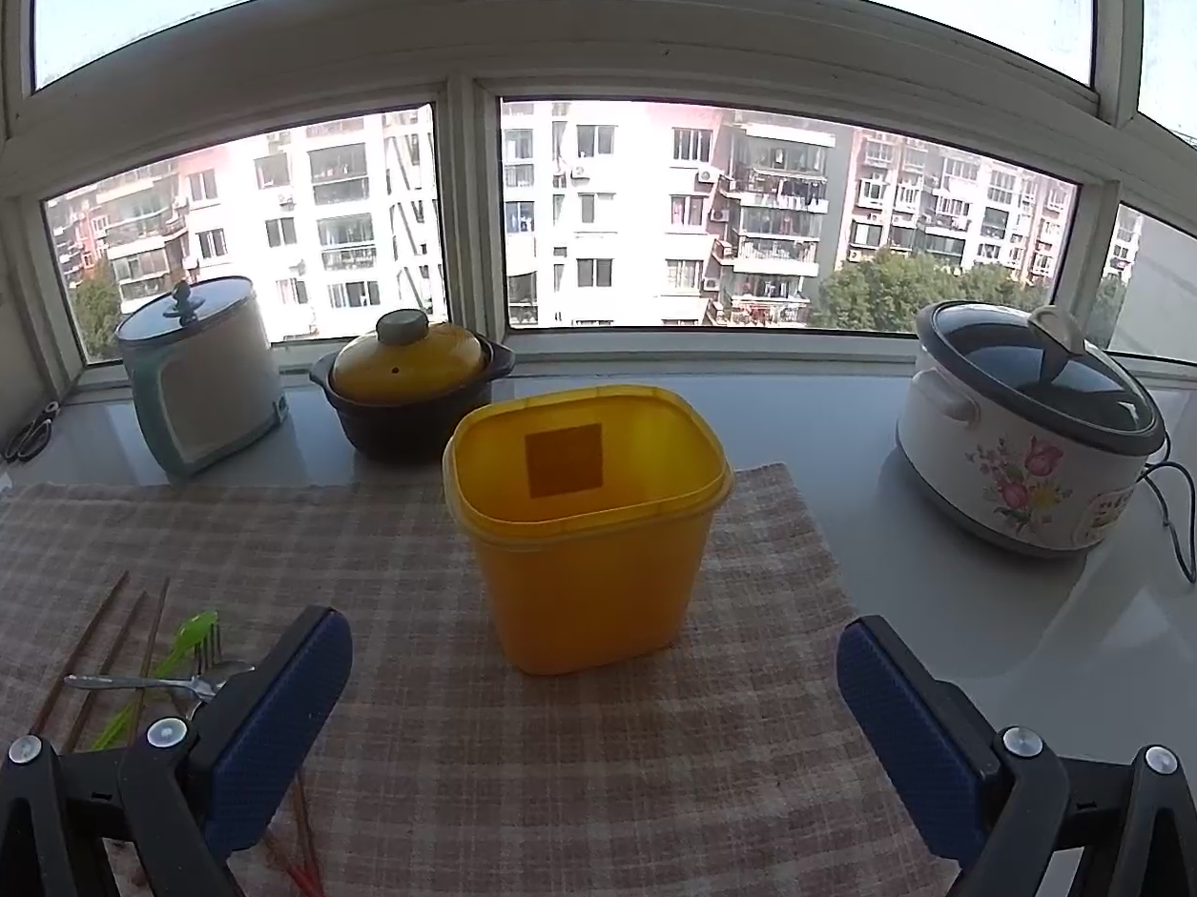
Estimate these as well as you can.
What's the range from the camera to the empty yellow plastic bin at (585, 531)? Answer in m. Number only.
0.264
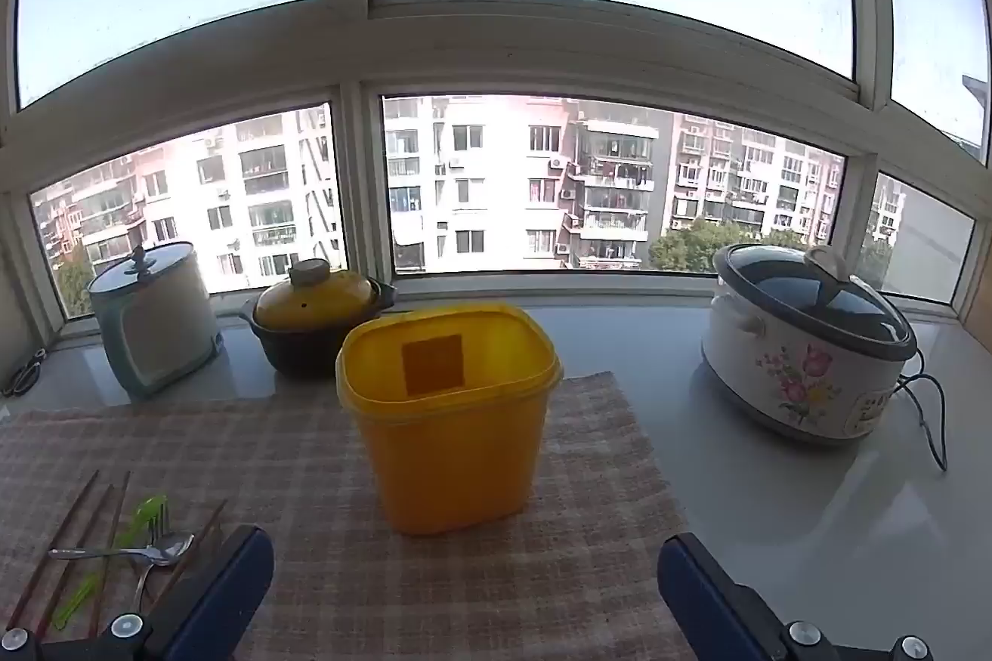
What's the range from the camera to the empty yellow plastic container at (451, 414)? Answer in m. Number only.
0.275
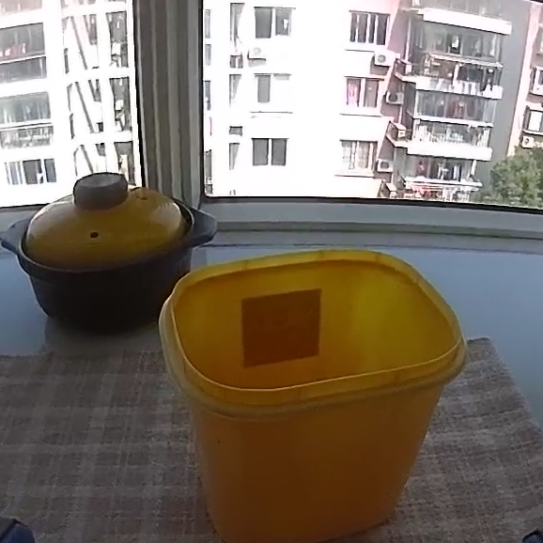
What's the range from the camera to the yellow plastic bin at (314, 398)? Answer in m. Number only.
0.243
